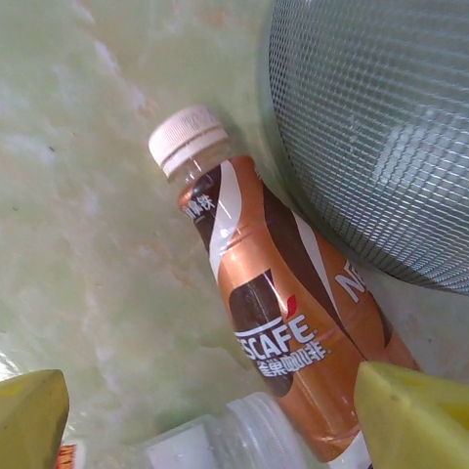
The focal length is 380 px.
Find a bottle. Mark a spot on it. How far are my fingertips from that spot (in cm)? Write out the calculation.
Where the fingertips would meet: pixel (211, 384), depth ≈ 9.3 cm
Bottle: pixel (309, 321), depth ≈ 13.7 cm
Forward = object depth − fingertip depth = 13.7 − 9.3 = 4.4 cm
Right of the fingertips ≈ 3.6 cm
Down from the fingertips ≈ -0.5 cm
Straight-line distance = √(forward² + right² + down²) = √(4.4² + 3.6² + (-0.5)²) = 5.7 cm
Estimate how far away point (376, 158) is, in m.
0.133
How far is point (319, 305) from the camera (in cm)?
13.9
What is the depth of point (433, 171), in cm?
11.1
